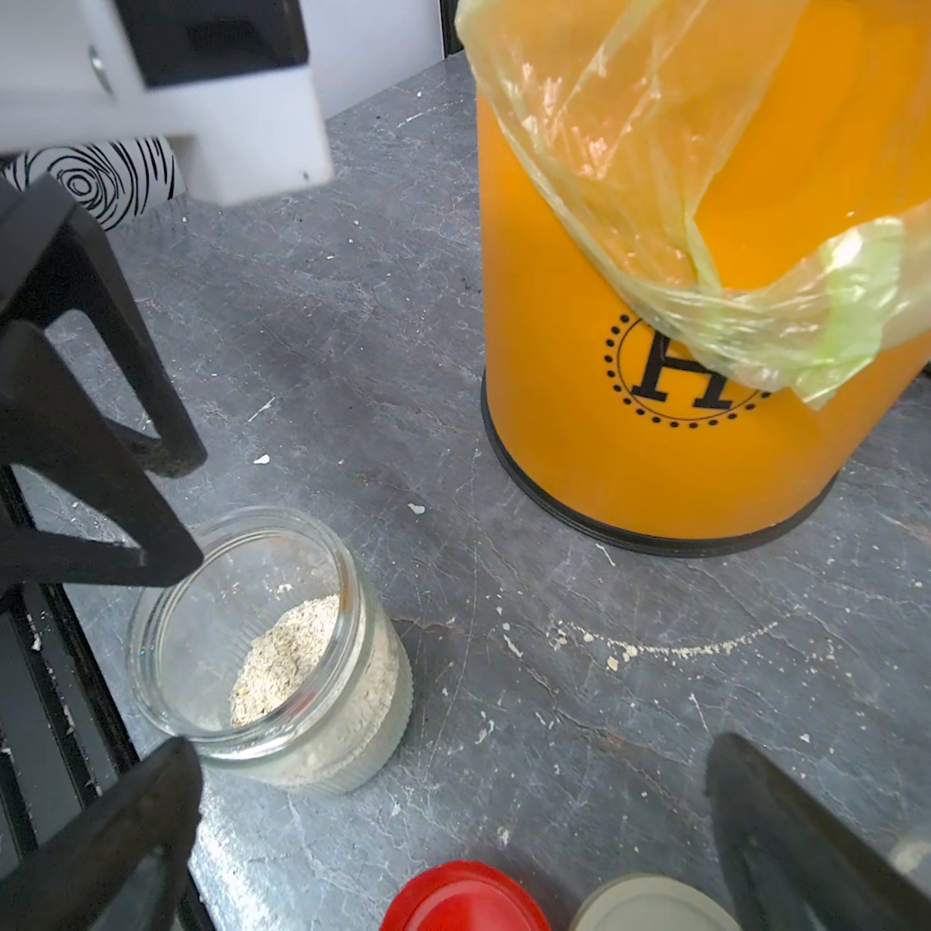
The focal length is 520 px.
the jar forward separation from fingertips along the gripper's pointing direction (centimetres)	9.3
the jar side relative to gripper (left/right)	left
